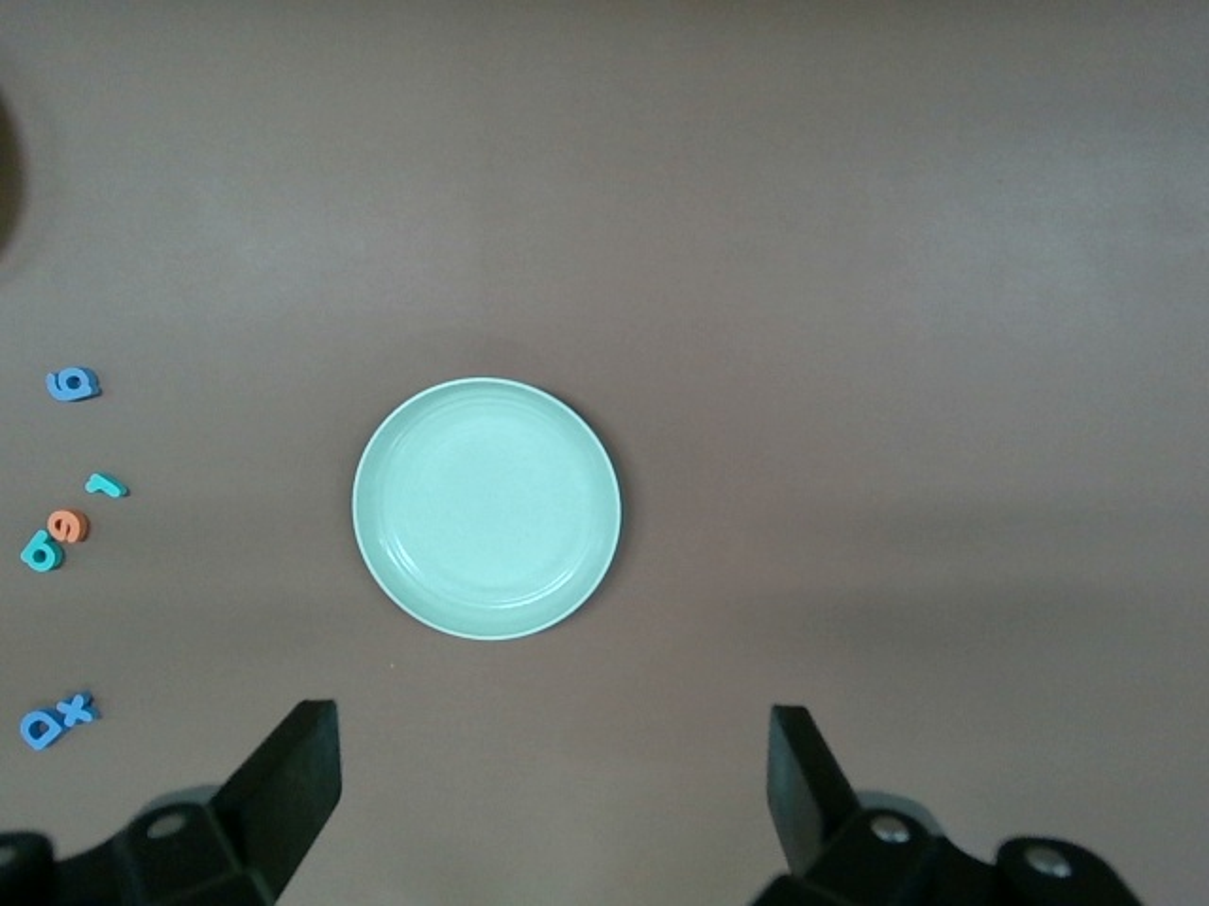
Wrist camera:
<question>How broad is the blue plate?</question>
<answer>199 millimeters</answer>
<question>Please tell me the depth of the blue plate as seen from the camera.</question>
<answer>560 millimeters</answer>
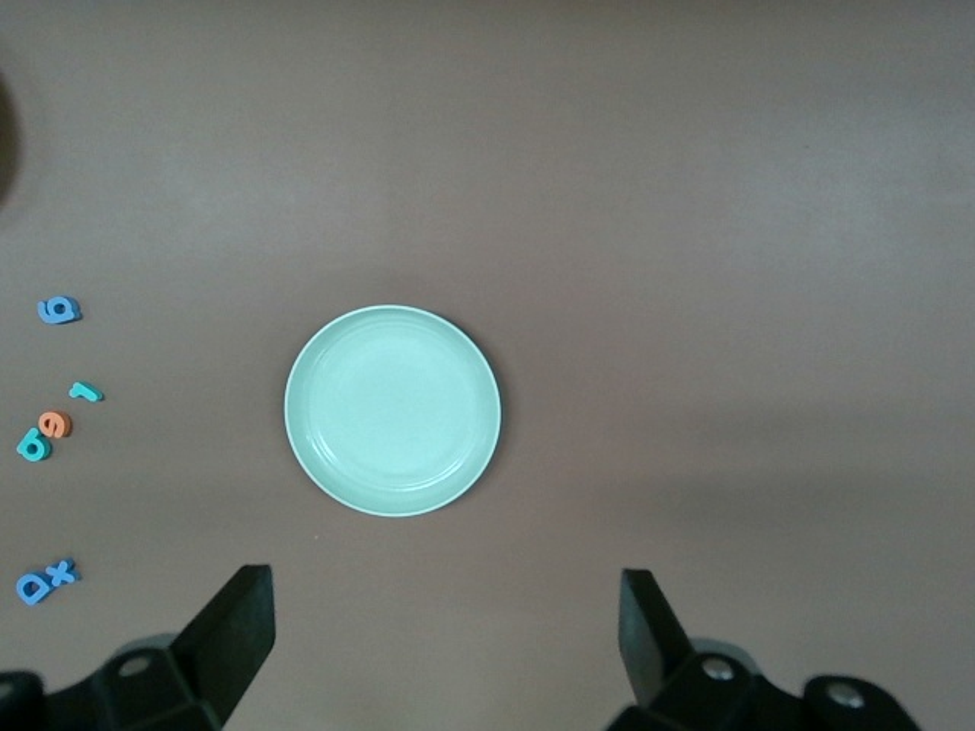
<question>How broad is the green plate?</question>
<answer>199 millimeters</answer>
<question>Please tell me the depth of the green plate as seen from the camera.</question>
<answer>559 millimeters</answer>
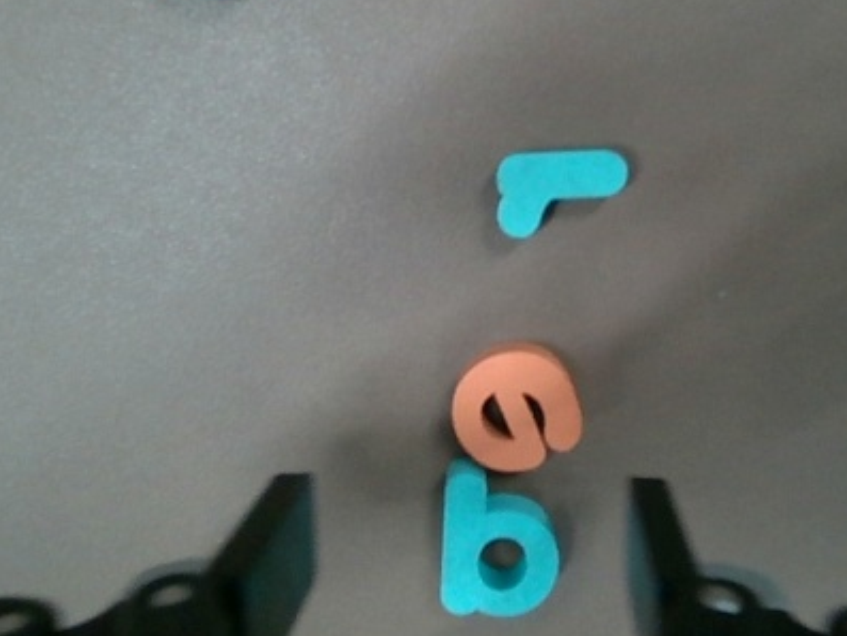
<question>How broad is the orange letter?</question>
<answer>25 millimeters</answer>
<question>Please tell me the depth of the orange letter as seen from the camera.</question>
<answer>166 millimeters</answer>
